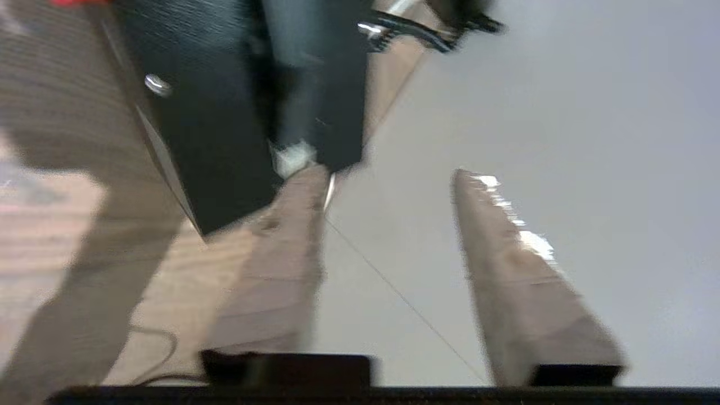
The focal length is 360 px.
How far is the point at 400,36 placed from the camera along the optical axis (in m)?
0.500

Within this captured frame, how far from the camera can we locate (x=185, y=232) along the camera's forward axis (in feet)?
1.453

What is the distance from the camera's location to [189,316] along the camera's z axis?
0.529 m

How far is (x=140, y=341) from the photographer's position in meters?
0.487

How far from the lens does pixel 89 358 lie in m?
0.450

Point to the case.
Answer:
(214, 112)

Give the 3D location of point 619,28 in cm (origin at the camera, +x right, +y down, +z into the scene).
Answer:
(30.6, -21.0, 42.5)

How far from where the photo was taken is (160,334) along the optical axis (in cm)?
50.8

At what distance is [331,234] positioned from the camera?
61.4cm

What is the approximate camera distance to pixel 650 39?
1.333 ft
